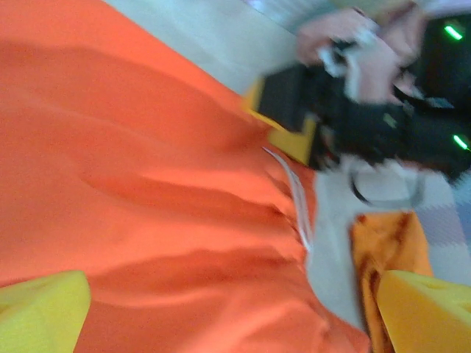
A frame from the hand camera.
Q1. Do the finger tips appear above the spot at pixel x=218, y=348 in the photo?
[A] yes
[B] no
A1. A

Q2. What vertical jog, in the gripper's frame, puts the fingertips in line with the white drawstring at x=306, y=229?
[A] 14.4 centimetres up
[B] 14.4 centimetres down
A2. B

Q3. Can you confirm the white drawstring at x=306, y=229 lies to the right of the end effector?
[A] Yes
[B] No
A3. A

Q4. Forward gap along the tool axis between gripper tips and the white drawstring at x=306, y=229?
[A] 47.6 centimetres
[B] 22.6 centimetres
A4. B

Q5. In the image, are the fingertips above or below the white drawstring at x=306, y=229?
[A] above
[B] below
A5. B

